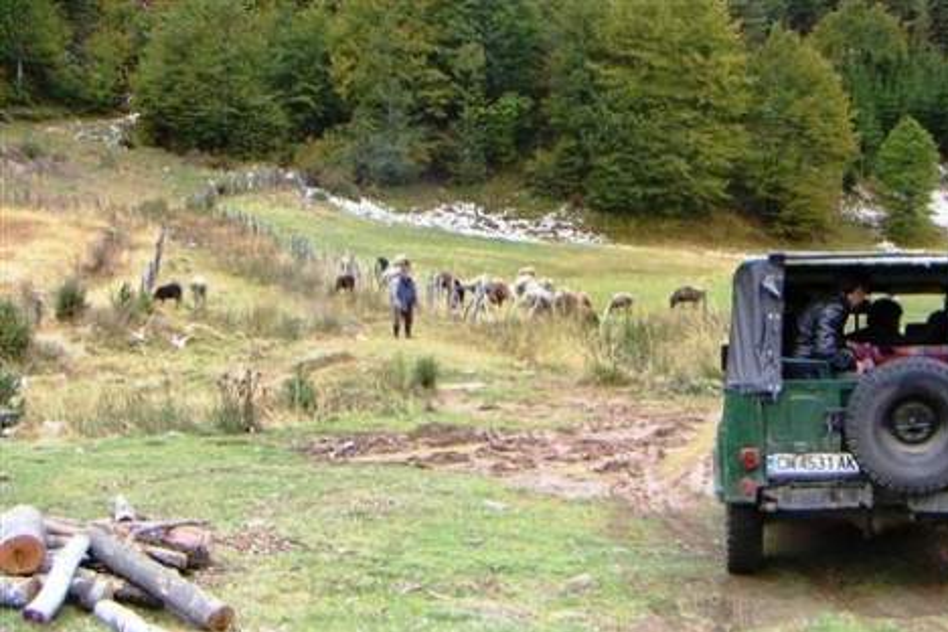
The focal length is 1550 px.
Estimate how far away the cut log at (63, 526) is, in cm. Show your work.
Edge pixels: (44, 523), (83, 529)
Real size ≈ 20.5 cm
Size in pixels = √((83 - 44)² + (529 - 523)²) = 39 px
Depth = focal length × real size / size in pixels = 1550 × 20.5 / 39 = 814.7 cm
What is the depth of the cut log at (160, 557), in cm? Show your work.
Edge pixels: (137, 546), (188, 563)
Real size ≈ 28.5 cm
Size in pixels = √((188 - 137)² + (563 - 546)²) = 54 px
Depth = focal length × real size / size in pixels = 1550 × 28.5 / 54 = 818.1 cm
